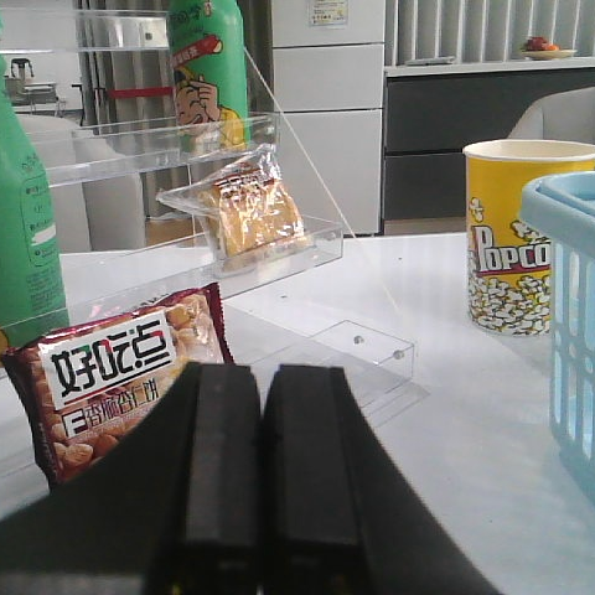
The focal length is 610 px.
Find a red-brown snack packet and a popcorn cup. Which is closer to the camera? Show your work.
Red-brown snack packet: at (88, 378), depth ≈ 34.8 cm
Popcorn cup: at (507, 253), depth ≈ 57.2 cm
Compare the depths: 34.8 < 57.2
Answer: red-brown snack packet
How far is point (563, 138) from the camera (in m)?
1.72
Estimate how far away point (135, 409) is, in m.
0.36
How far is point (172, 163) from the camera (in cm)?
50.1
